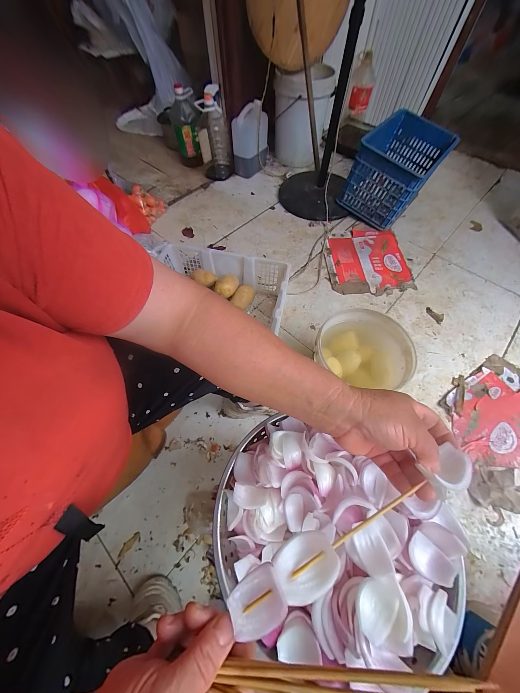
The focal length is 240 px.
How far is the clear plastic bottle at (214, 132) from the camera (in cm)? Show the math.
Endpoints: (205, 86), (222, 181)
Physical size ≈ 47.0 cm
Size in pixels = √((222 − 205)² + (181 − 86)²) = 97 px
Distance from the camera = focal length × physical size ÷ size in pixels = 240 × 47.0 ÷ 97 = 116.3 cm
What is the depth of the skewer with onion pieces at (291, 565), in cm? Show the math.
Endpoints: (235, 639), (424, 482)
Physical size ≈ 21.0 cm
Size in pixels = √((424 − 235)² + (639 − 482)²) = 246 px
Distance from the camera = focal length × physical size ÷ size in pixels = 240 × 21.0 ÷ 246 = 20.5 cm
